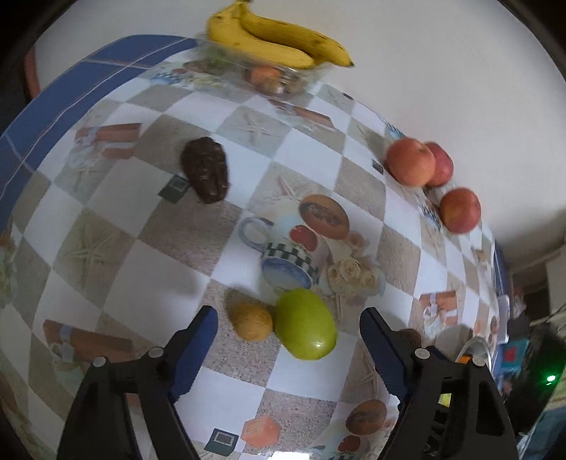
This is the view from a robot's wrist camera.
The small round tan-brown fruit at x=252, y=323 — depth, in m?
about 0.132 m
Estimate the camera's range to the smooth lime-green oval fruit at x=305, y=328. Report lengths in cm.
about 12.8 cm
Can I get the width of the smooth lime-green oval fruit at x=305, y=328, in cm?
about 3.7 cm
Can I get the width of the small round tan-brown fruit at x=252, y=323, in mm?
about 26 mm
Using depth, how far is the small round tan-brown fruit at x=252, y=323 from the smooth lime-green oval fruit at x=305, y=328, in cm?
about 3.4 cm
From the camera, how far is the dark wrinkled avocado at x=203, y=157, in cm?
about 14.4 cm
